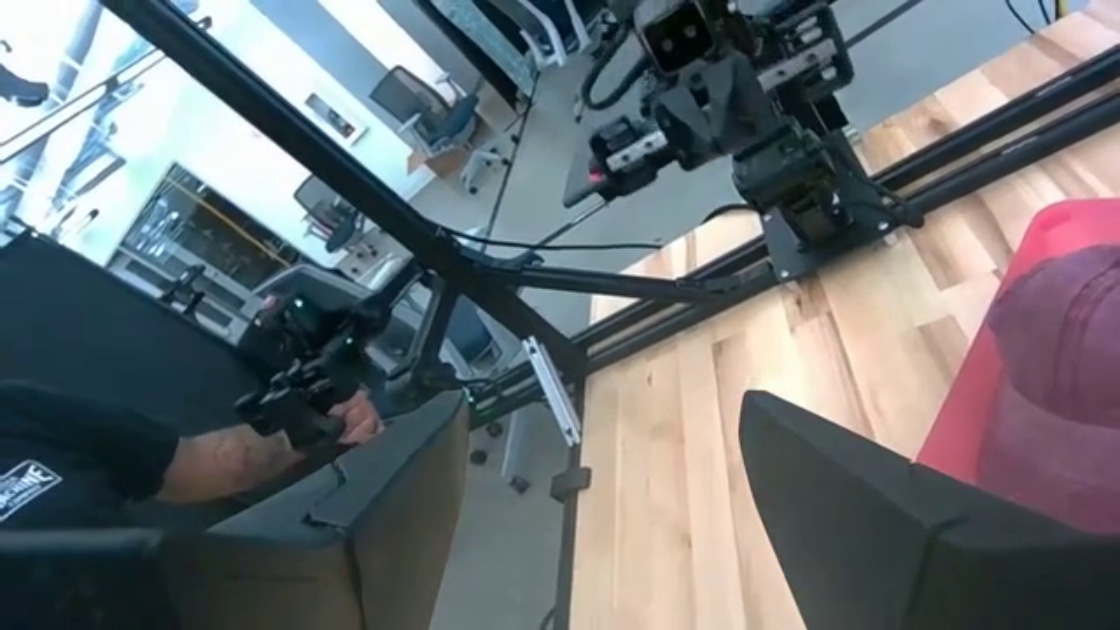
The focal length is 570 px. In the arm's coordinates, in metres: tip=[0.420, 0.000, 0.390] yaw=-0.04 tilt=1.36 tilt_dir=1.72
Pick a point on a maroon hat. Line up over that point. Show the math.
Maroon hat: at (1068, 333)
Going straight down, the gripper lands: below the image
Offset right in the image ≈ 0.134 m
Offset up in the image ≈ 0.173 m
Image right, in the arm's axes = (cos(yaw), sin(yaw)) = (cos(-0.04), sin(-0.04)) = (0.999, -0.040)
Image up, in the arm's axes = (-sin(yaw), cos(yaw)) = (0.040, 0.999)
Move = offset right · image right + offset up · image up = 0.134 · (0.999, -0.040) + 0.173 · (0.040, 0.999) = (0.141, 0.167) m
Target = tip + move = (0.420, 0.000) + (0.141, 0.167) = (0.561, 0.167) m
Length of the move = √(0.141² + 0.167²) = 0.219 m
Lined up before the move (within 0.02 m)? 0.219 ≥ 0.02, so no
